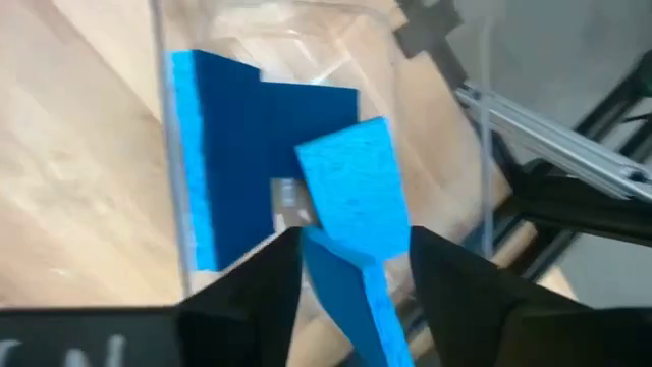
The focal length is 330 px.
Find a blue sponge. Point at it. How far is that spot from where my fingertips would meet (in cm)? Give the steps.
Where the fingertips would meet: pixel (359, 244), depth ~ 11.0 cm
Blue sponge: pixel (347, 159), depth ~ 20.7 cm
Forward = object depth - fingertip depth = 20.7 - 11.0 = 9.7 cm
Right of the fingertips ~ 0.2 cm
Down from the fingertips ~ -3.6 cm
Distance = sqrt(forward**2 + right**2 + down**2) = sqrt(9.7**2 + 0.2**2 + (-3.6)**2) = 10.3 cm
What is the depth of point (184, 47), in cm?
21.5
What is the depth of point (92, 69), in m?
0.20
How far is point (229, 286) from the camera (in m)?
0.07
